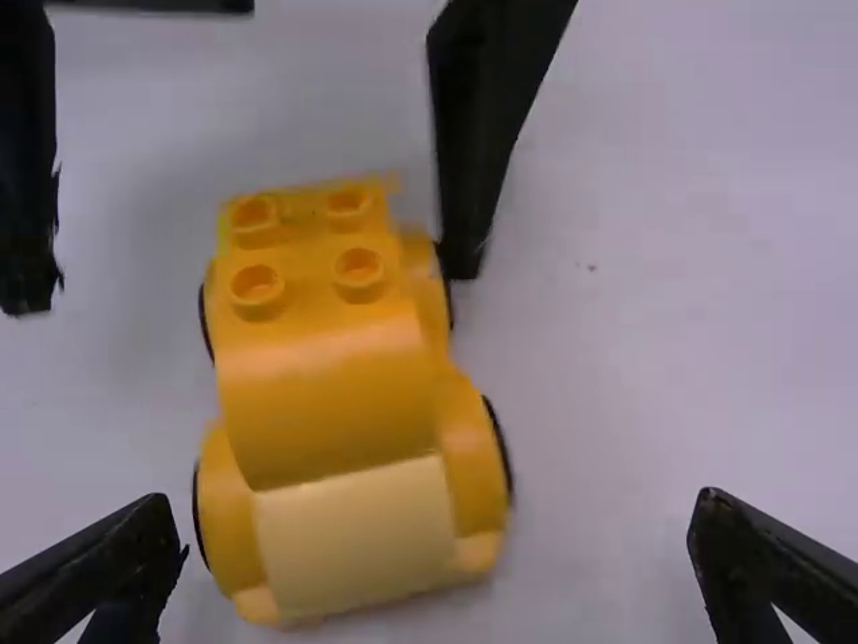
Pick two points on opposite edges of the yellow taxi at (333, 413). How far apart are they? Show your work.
Physical size ≈ 8.1 cm
Opposite edges: (288, 188), (373, 604)
Size in pixels = √((373 - 288)² + (604 - 188)²) = 425 px
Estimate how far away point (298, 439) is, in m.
0.082
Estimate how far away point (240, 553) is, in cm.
8.7
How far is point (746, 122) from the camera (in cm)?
20.8
